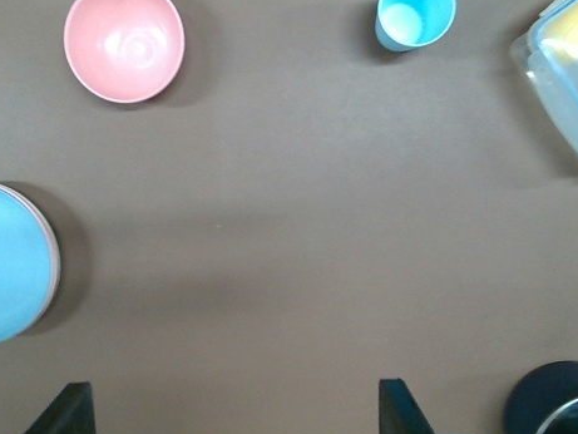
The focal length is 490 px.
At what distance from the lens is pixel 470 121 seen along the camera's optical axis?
0.58 m

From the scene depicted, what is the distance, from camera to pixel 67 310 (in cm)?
61.1

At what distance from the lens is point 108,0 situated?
21.59 inches

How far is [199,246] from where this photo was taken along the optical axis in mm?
599

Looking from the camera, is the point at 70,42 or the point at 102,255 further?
the point at 102,255

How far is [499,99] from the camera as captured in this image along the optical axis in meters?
0.58

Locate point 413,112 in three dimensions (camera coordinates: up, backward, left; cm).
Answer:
(12.5, -58.1, -14.7)

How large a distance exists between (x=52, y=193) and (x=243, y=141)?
0.25 metres

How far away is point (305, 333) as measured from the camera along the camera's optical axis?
1.999 ft

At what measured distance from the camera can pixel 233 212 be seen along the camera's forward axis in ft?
1.95

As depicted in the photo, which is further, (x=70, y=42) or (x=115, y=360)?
(x=115, y=360)

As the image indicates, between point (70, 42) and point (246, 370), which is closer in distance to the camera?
point (70, 42)

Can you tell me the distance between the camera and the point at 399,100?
580mm

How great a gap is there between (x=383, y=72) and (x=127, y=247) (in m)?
0.38

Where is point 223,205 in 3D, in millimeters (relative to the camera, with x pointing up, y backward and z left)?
(15, -594, 80)

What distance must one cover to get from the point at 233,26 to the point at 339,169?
0.21 meters

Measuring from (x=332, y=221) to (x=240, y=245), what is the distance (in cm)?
11.7

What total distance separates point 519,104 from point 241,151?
0.34 m

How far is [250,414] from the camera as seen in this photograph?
0.62 metres

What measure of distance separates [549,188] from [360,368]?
316mm

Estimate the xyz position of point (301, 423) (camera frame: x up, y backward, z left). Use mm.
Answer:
(-263, -622, -16)
